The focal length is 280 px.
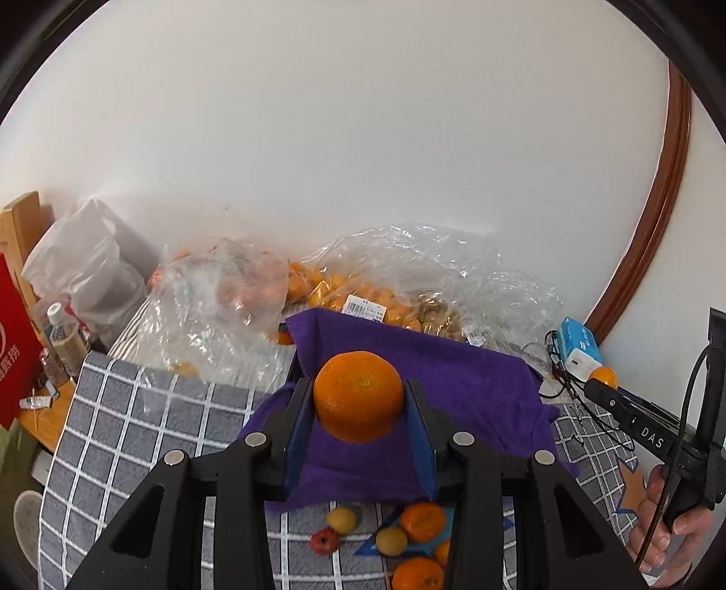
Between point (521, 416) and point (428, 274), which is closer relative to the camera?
point (521, 416)

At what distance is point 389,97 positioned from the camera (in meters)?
0.30

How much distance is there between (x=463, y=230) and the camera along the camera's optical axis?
1.423ft

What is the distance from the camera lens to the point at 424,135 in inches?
13.44

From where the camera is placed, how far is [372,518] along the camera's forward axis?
19.8cm

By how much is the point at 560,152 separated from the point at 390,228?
0.36 meters

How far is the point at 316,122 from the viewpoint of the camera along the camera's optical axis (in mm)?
327

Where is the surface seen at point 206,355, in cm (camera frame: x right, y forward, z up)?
(-16.4, 26.7, -4.4)

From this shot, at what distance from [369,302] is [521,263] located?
327mm

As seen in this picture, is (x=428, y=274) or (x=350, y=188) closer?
(x=350, y=188)

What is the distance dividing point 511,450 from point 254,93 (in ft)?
1.94

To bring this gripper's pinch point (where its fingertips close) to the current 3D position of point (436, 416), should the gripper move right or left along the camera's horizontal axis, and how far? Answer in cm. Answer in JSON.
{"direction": "right", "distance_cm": 2.7}

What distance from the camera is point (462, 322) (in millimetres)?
400

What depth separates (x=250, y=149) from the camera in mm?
343

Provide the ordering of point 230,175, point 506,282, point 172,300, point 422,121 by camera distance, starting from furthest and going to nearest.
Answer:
point 506,282, point 230,175, point 422,121, point 172,300

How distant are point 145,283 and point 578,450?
0.84 metres

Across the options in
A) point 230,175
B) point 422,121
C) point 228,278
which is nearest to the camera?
point 228,278

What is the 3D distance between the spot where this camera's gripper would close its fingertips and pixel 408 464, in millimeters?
169

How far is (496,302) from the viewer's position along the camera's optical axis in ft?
1.40

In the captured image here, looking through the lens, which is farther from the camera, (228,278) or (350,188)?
(350,188)

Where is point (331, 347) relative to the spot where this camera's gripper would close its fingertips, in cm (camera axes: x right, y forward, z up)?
(-3.2, 21.1, -0.6)

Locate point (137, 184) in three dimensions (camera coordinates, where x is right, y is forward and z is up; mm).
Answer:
(-399, 342, 236)

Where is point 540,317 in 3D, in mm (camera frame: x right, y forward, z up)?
(339, 440, -6)

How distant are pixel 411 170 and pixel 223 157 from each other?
291 millimetres

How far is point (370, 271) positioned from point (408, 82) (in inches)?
11.67

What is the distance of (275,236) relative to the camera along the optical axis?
1.409 feet

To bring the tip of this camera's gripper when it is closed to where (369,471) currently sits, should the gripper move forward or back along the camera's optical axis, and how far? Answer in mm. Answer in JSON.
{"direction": "forward", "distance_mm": 101}
